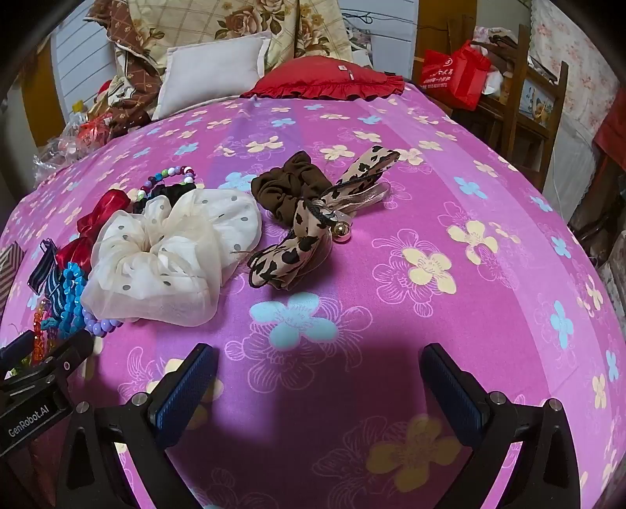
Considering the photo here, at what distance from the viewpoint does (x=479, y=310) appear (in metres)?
0.12

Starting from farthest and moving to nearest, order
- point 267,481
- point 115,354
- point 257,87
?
point 257,87, point 115,354, point 267,481

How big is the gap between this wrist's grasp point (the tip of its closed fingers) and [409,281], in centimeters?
6.5

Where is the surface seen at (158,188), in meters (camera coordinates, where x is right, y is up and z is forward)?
(-0.135, 0.076, 0.166)

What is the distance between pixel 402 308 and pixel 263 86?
2.050 feet

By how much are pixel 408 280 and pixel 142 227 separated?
6.73 inches

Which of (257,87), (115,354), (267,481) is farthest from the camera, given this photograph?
(257,87)

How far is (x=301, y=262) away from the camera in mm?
95

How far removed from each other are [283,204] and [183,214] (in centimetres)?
6.4

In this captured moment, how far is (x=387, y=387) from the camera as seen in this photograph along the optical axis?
102mm

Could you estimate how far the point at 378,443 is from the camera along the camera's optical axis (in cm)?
8.6

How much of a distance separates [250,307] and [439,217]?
157 mm

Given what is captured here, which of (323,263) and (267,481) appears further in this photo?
(323,263)

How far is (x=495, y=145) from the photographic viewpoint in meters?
0.62

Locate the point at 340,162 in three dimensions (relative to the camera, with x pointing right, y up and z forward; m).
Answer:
(0.025, 0.115, 0.221)

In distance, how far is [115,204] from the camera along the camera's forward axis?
0.558 feet

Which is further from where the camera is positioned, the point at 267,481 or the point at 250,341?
the point at 250,341

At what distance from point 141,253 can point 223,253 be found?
0.158ft

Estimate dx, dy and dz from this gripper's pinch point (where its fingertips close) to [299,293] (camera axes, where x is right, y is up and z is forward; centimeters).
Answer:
(-1.0, 2.7, 0.3)

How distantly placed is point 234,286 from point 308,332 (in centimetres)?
5.1

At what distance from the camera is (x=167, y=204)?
142 mm

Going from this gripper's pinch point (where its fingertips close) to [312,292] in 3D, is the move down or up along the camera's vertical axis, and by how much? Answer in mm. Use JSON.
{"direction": "up", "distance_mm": 28}

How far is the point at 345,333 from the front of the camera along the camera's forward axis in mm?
119

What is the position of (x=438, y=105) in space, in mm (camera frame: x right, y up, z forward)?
(491, 683, 686)

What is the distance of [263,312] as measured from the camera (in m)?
0.13

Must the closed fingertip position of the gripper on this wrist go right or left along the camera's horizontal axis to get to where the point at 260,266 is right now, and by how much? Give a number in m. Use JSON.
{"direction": "left", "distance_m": 0.026}
